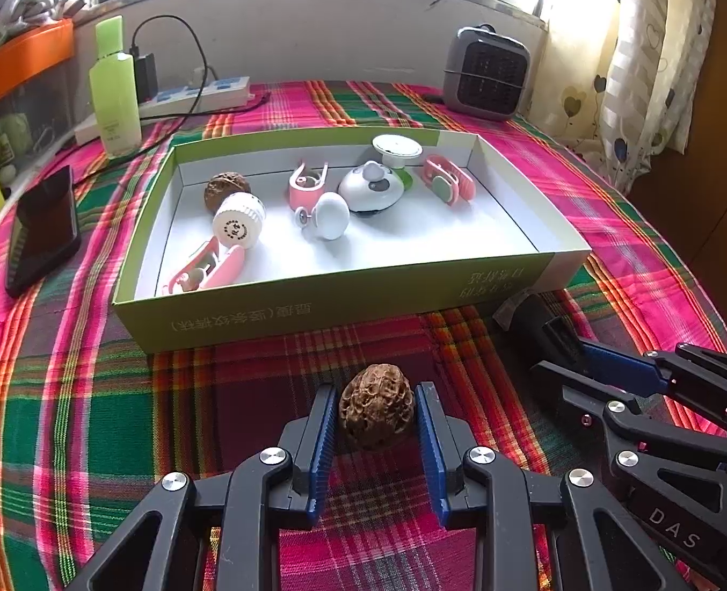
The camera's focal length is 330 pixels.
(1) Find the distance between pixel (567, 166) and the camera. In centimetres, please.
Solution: Looks like 34.4 centimetres.
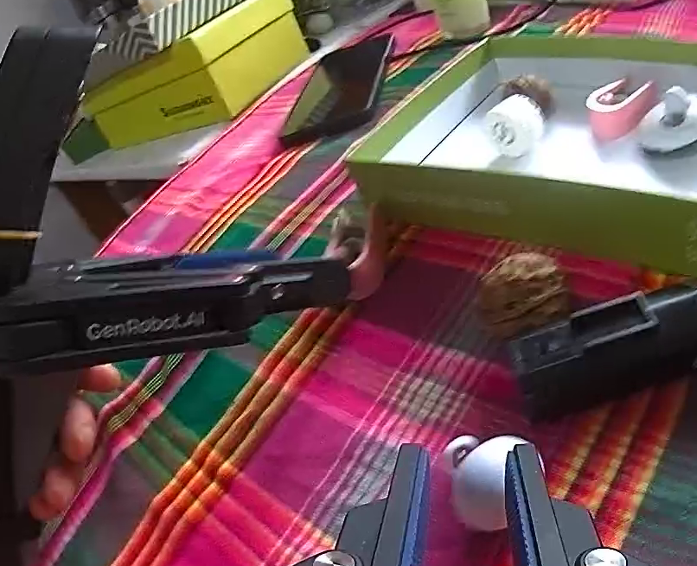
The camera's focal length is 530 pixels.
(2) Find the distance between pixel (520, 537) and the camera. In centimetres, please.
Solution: Looks like 8.3 centimetres.
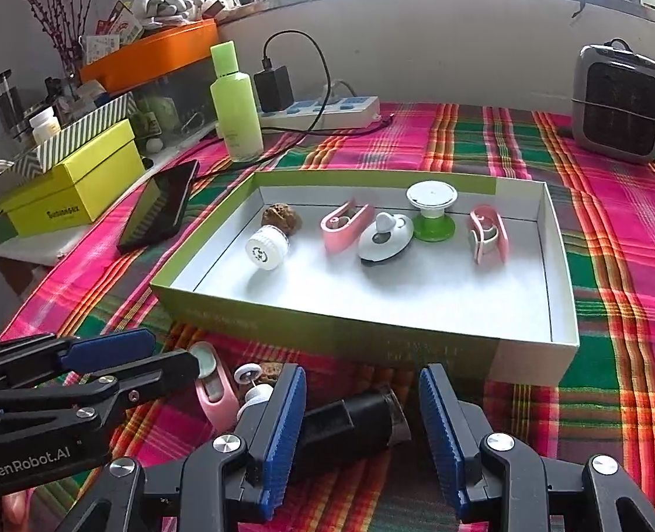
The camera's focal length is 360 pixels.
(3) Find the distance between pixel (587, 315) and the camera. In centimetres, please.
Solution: Looks like 17.0 centimetres.
